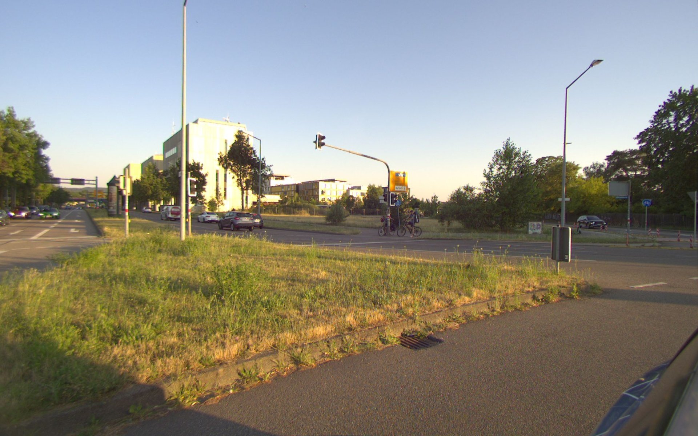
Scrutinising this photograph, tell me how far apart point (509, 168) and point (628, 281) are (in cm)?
2364

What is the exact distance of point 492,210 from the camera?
30.8 metres

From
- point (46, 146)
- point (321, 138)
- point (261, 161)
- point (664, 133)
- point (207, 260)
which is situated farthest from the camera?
point (664, 133)

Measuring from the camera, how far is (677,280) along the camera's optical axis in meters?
8.57

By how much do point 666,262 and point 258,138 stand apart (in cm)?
3721

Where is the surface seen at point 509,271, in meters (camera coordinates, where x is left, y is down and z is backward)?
(-3.56, 1.19, -7.79)

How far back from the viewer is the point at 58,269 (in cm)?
778

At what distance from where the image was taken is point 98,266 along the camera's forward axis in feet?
26.0

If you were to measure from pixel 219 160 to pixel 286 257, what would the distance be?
1478 inches

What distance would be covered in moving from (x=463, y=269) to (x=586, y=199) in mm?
72591

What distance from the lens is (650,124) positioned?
184ft

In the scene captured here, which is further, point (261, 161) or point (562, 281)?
point (261, 161)

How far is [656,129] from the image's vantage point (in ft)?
187

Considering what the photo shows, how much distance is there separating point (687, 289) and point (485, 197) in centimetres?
2405

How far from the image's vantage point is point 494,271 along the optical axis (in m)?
7.43

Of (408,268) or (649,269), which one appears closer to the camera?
(408,268)

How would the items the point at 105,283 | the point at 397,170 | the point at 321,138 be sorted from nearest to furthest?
1. the point at 105,283
2. the point at 321,138
3. the point at 397,170

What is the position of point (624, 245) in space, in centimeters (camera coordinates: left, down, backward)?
(-1489, 164, -1916)

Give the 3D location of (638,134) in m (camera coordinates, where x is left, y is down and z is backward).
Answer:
(-46.42, -12.08, -57.02)

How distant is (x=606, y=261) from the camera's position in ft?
39.5

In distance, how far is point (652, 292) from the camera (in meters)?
7.04

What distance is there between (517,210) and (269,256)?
2713 centimetres
